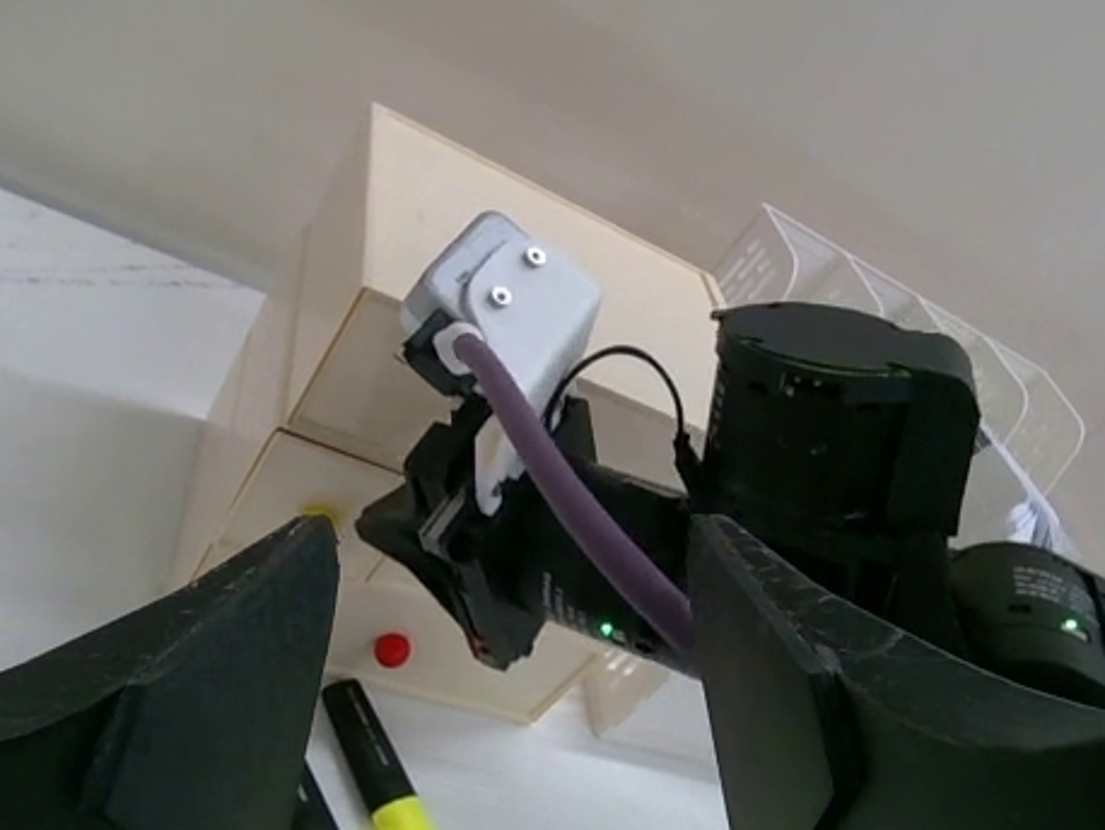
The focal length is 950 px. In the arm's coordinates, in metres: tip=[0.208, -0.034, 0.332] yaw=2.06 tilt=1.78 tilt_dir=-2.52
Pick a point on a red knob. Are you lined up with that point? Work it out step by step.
Red knob: pixel (394, 650)
Where the gripper would land if lowered vertically: below the picture
Gap right in the picture ≈ 0.093 m
Gap up in the picture ≈ 0.221 m
Picture right, in the arm's axes = (cos(yaw), sin(yaw)) = (cos(2.06), sin(2.06)) = (-0.470, 0.883)
Picture up, in the arm's axes = (-sin(yaw), cos(yaw)) = (-0.883, -0.470)
Move = gap right × picture right + gap up × picture up = 0.093 × (-0.470, 0.883) + 0.221 × (-0.883, -0.470) = (-0.239, -0.022) m
New position = tip + move = (0.208, -0.034) + (-0.239, -0.022) = (-0.031, -0.056) m
Distance to move = √((-0.239)² + (-0.022)²) = 0.240 m
Lined up (within 0.02 m)? 0.240 ≥ 0.02, so no
